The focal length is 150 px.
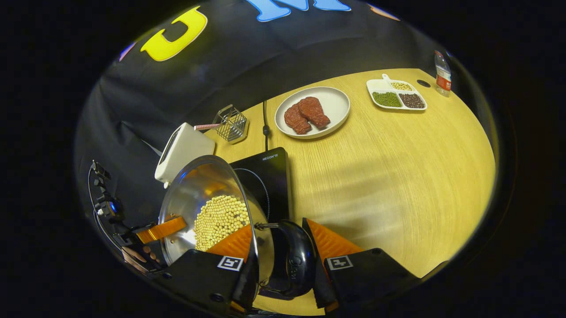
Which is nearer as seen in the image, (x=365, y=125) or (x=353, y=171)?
(x=353, y=171)

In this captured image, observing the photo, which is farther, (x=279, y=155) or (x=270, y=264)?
(x=279, y=155)

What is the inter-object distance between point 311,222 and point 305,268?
6.2 cm

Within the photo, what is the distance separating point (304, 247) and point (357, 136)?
27.0cm

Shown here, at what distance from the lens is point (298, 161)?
1.014 feet

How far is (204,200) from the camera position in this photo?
0.227 meters

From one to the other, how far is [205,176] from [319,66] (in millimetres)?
516

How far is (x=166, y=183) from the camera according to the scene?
0.325 metres

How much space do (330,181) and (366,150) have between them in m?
0.102

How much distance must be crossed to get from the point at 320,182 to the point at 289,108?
0.816 feet

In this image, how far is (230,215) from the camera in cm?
18.8

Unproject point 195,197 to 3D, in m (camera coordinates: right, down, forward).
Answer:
(-0.170, 0.076, 0.226)

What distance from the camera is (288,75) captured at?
423 millimetres

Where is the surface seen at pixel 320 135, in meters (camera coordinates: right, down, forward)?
(0.079, -0.066, 0.293)

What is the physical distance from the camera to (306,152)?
1.020 ft

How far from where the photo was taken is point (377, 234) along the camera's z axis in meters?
0.163

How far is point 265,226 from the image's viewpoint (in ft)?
0.348

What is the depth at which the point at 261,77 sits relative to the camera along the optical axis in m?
0.423

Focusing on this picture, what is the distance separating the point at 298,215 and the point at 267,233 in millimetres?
148

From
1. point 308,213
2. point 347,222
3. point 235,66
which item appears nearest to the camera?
point 347,222

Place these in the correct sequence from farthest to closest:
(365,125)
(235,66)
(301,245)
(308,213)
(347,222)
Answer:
1. (235,66)
2. (365,125)
3. (308,213)
4. (347,222)
5. (301,245)

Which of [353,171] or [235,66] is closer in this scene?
[353,171]

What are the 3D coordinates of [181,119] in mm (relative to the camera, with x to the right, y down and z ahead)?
(-496, -233, 523)
